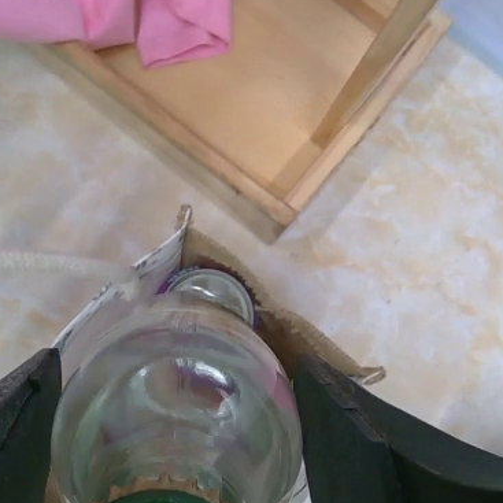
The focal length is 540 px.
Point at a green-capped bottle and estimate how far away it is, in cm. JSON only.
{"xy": [177, 433], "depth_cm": 11.5}
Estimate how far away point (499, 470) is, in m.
0.07
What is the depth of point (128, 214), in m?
0.43
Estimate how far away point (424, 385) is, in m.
0.43
